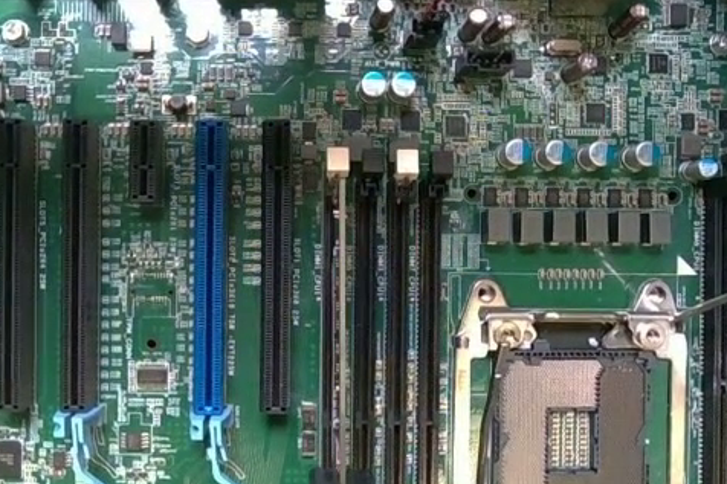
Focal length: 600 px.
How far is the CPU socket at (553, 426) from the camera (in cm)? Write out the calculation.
True size ≈ 7.7 cm
Edges: (454, 426), (686, 426)
Apparent size = 686 − 454 = 232 px
Distance from the camera = focal length × true size ÷ apparent size = 600 × 7.7 ÷ 232 = 19.9 cm
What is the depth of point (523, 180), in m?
0.194
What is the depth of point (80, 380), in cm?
18.8
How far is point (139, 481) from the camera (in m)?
0.192
